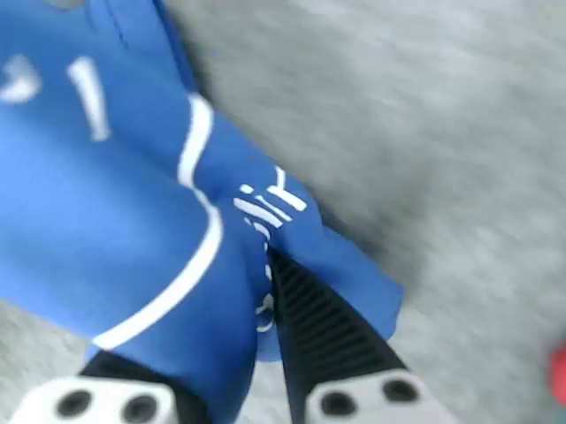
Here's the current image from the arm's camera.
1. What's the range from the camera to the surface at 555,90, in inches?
4.9 in
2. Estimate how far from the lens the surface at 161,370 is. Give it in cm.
8.3 cm
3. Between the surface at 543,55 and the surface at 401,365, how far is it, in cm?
10.2 cm
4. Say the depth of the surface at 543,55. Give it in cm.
12.1 cm
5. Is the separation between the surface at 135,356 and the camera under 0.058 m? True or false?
False
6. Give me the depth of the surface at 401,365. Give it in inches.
3.3 in
